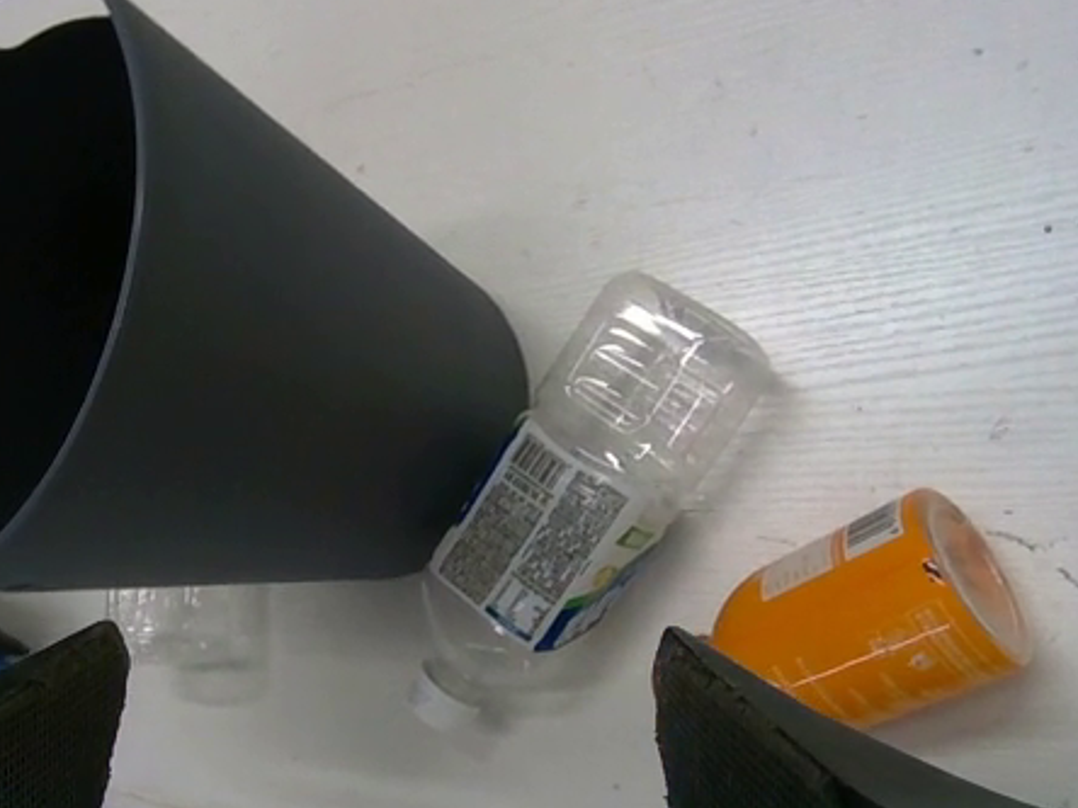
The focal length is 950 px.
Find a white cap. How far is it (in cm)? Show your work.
Location: (430, 700)
Endpoints: (413, 683), (466, 726)
Size in the image = √((466 - 413)² + (726 - 683)²) = 68 px
Real size ≈ 2.8 cm
Distance from the camera = focal length × real size / size in the image = 950 × 2.8 / 68 = 39.1 cm
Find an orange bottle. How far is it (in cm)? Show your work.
Location: (882, 619)
Endpoints: (823, 540), (908, 710)
Size in the image = √((908 - 823)² + (710 - 540)²) = 190 px
Real size ≈ 5.8 cm
Distance from the camera = focal length × real size / size in the image = 950 × 5.8 / 190 = 29.0 cm
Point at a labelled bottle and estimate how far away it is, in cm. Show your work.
Location: (656, 379)
Endpoints: (423, 719), (705, 309)
Size in the image = √((705 - 423)² + (719 - 309)²) = 498 px
Real size ≈ 19.5 cm
Distance from the camera = focal length × real size / size in the image = 950 × 19.5 / 498 = 37.2 cm
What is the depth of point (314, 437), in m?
0.297
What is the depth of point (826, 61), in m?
0.374
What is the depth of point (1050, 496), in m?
0.324
